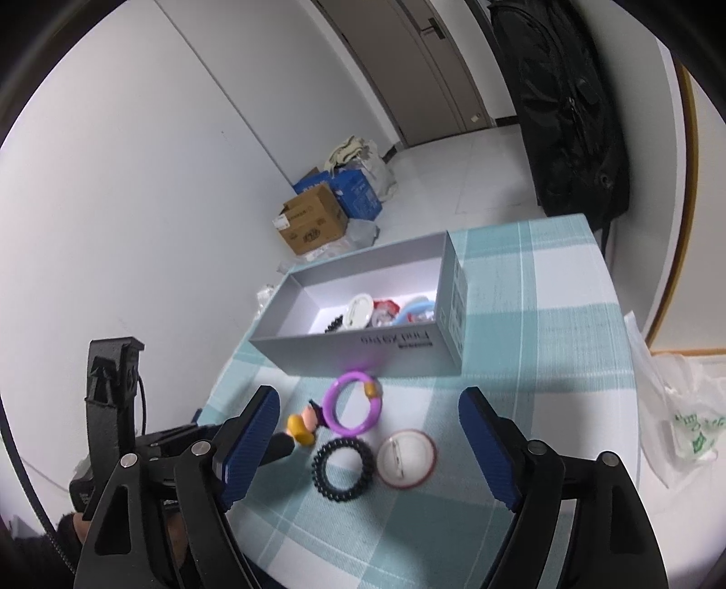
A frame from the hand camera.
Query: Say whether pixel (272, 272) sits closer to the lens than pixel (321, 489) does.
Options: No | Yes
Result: No
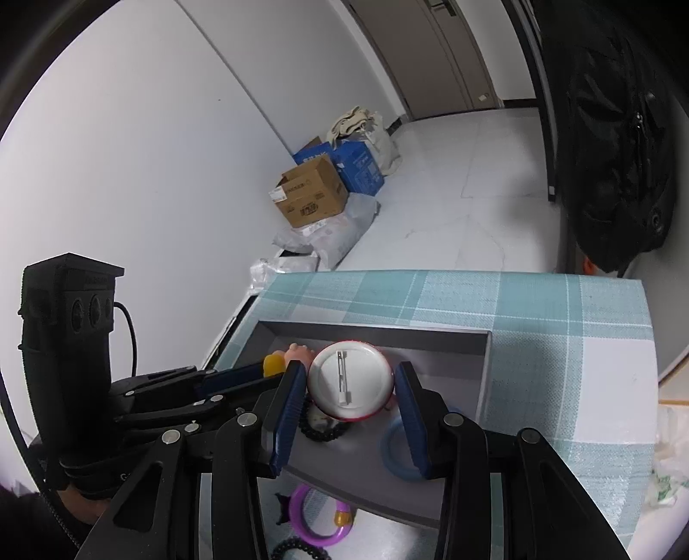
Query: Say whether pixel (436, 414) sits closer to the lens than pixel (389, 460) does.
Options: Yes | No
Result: Yes
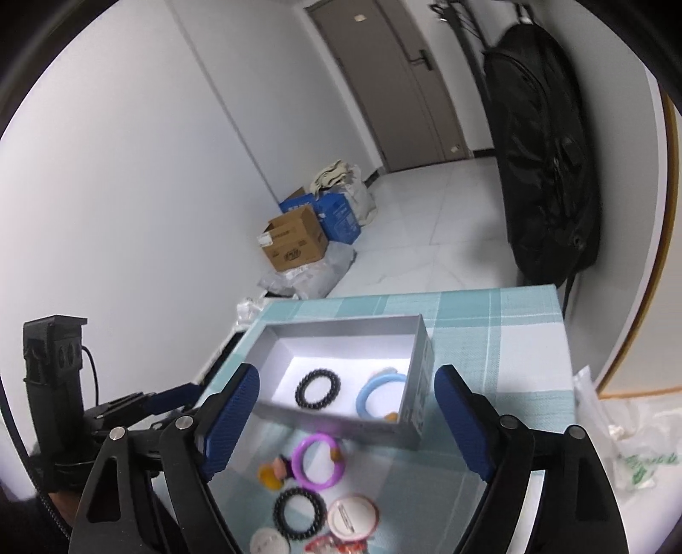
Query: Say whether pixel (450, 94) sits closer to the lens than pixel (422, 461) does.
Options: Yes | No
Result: No
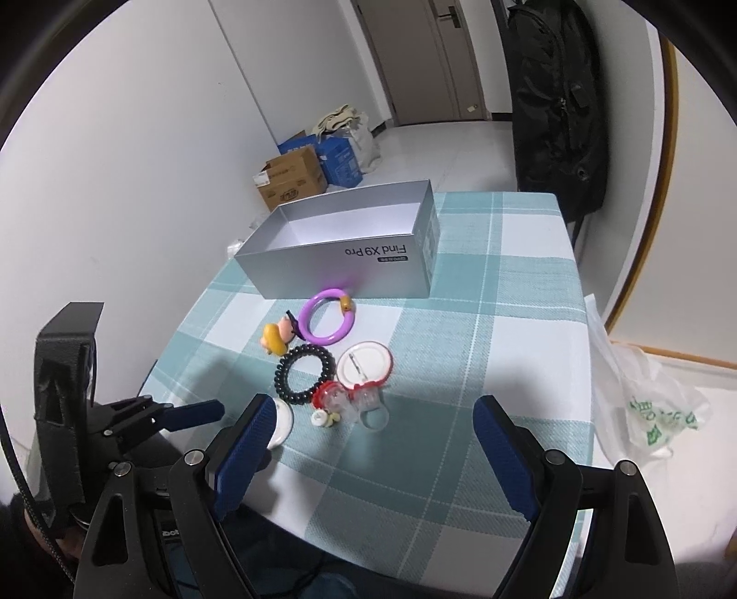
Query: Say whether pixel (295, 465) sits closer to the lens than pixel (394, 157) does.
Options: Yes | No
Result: Yes
